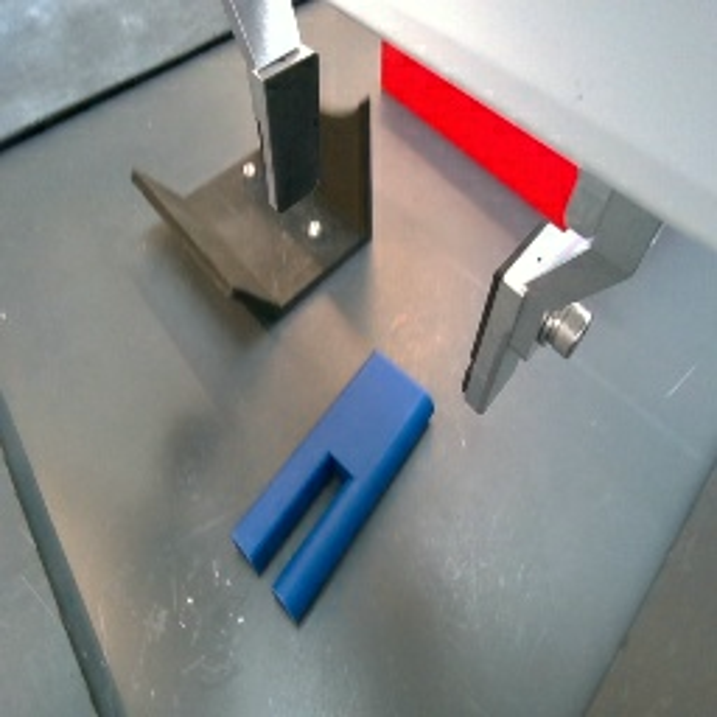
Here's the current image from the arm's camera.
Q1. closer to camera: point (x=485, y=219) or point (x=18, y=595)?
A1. point (x=18, y=595)

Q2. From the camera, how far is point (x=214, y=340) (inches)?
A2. approx. 10.3 in

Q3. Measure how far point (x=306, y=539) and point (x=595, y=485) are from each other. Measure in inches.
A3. approx. 5.4 in

